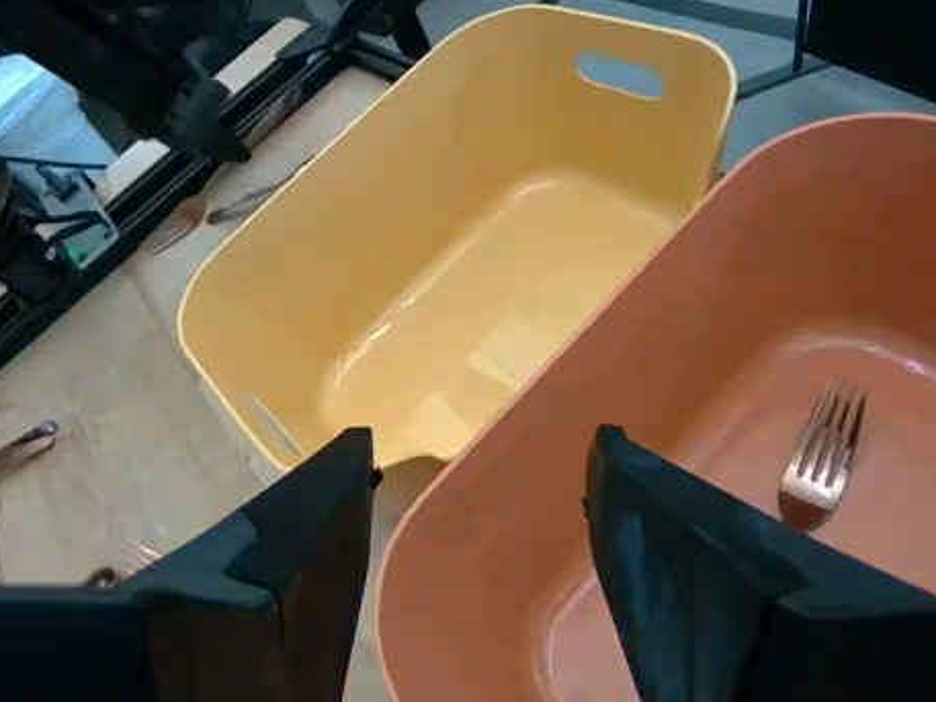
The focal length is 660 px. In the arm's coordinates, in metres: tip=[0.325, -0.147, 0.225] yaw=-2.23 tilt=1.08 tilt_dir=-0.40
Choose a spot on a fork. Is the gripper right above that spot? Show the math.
Fork: pixel (816, 449)
Where the gripper would land: (681, 685)
Offset right in the picture ~ 0.079 m
Offset up in the picture ~ 0.090 m
Picture right, in the arm's axes = (cos(yaw), sin(yaw)) = (cos(-2.23), sin(-2.23)) = (-0.612, -0.790)
Picture up, in the arm's axes = (-sin(yaw), cos(yaw)) = (0.790, -0.612)
Move = offset right * picture right + offset up * picture up = 0.079 * (-0.612, -0.790) + 0.090 * (0.790, -0.612) = (0.023, -0.117) m
Goal = tip + move = (0.325, -0.147) + (0.023, -0.117) = (0.348, -0.264) m
Distance to move = sqrt(0.023**2 + (-0.117)**2) = 0.119 m
Lined up (within 0.02 m)? 0.119 >= 0.02, so no
